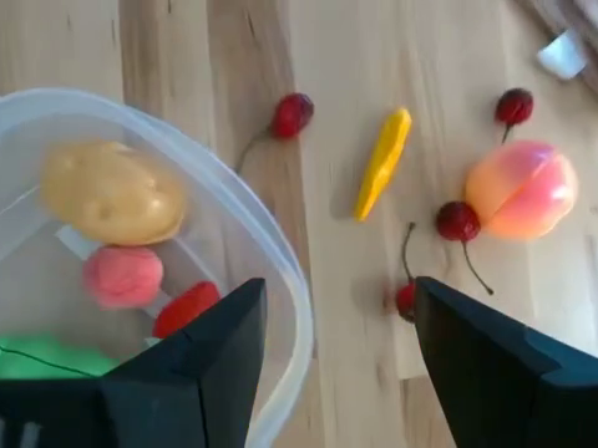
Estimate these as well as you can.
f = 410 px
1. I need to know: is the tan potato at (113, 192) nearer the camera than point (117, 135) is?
Yes.
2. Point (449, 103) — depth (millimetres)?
It's 234 mm away.
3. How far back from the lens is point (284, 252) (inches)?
8.2 in, roughly.
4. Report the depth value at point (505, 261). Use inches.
9.2 in from the camera.
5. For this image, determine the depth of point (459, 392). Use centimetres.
About 8.1 cm from the camera.
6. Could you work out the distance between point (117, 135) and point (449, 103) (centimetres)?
Around 18.0 cm, point to point.
